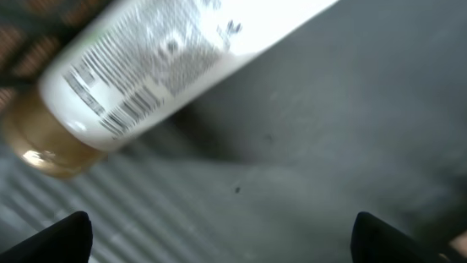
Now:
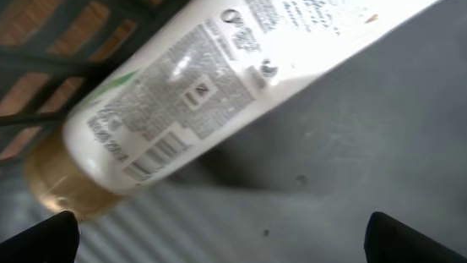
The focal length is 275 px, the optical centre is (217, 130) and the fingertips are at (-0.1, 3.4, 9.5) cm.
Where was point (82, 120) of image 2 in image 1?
[59, 74]
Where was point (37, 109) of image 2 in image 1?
[9, 69]
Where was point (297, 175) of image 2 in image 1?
[265, 134]
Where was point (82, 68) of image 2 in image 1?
[54, 27]
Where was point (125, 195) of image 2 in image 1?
[102, 151]
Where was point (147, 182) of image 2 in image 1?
[124, 136]
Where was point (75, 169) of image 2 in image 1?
[55, 123]
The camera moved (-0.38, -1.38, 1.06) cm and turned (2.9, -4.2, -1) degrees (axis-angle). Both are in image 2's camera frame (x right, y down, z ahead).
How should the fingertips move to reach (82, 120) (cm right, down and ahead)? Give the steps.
In image 1: (59, 74)
Lens distortion: small
With the camera's turn undone = (59, 74) rotated by (-2.9, 4.2, 1) degrees = (87, 88)
Parallax in y = 88 - 120 = -32 px
Pixels from centre = 88 - 130 = -42 px
Depth = (focal length * move down - pixels from centre * move ahead) / parallax = (275 * (-1.38) - (-42) * 1.06) / (-32) = (-379.5 - (-44.52)) / (-32) = -334.98 / (-32) = 10.5 cm
Right of the camera = (x - centre x) * depth / focal length = (82 - 217) * 10.5 / 275 = -5.2 cm
Down from the camera = (y - centre y) * depth / focal length = (120 - 130) * 10.5 / 275 = -0.4 cm
From the fingertips = (right, down, depth) - fingertips = (-5.2, -0.4, 10.5) - (-0.1, 3.4, 9.5) = (-5.1, -3.8, 1.0) cm
Would the fingertips close on that exact spot? no
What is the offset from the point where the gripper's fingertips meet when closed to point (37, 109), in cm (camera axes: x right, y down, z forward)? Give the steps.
In image 1: (9, 69)
Lens distortion: small
With the camera's turn undone = (9, 69) rotated by (-2.9, 4.2, 1) degrees = (42, 83)
Parallax in y = 83 - 109 = -26 px
Pixels from centre = 83 - 130 = -47 px
Depth = (focal length * move down - pixels from centre * move ahead) / parallax = (275 * (-1.38) - (-47) * 1.06) / (-26) = (-379.5 - (-49.82)) / (-26) = -329.68 / (-26) = 12.7 cm
Right of the camera = (x - centre x) * depth / focal length = (37 - 217) * 12.7 / 275 = -8.3 cm
Down from the camera = (y - centre y) * depth / focal length = (109 - 130) * 12.7 / 275 = -1.0 cm
From the fingertips = (right, down, depth) - fingertips = (-8.3, -1.0, 12.7) - (-0.1, 3.4, 9.5) = (-8.2, -4.4, 3.2) cm
Would the fingertips close on that exact spot? no
